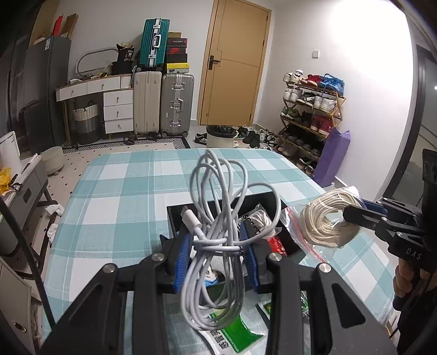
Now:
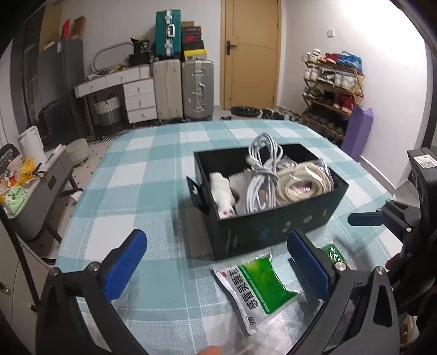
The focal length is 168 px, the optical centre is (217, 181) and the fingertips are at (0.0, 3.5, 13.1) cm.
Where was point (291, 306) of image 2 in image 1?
[258, 344]
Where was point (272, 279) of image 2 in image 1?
[240, 326]
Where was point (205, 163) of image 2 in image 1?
[179, 215]
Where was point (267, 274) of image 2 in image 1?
[236, 322]
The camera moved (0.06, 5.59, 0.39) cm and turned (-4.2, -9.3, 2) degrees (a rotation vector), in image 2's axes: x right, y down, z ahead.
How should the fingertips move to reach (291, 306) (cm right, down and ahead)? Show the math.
In image 1: (258, 344)
Lens distortion: too large to triangulate
Depth ≈ 12.3 cm
Right of the camera ≈ 7.5 cm
Down from the camera ≈ 12.6 cm
Offset = (right, down, depth) - fingertips = (7.5, 12.6, 12.3) - (0.0, 3.5, 13.1) = (7.5, 9.1, -0.8) cm
Between the fingers? no
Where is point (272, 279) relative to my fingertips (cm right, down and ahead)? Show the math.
In image 1: (240, 326)
Lens distortion: too large to triangulate
Depth ≈ 13.7 cm
Right of the camera ≈ 5.4 cm
Down from the camera ≈ 9.5 cm
Offset = (right, down, depth) - fingertips = (5.4, 9.5, 13.7) - (0.0, 3.5, 13.1) = (5.4, 6.0, 0.6) cm
Between the fingers? no
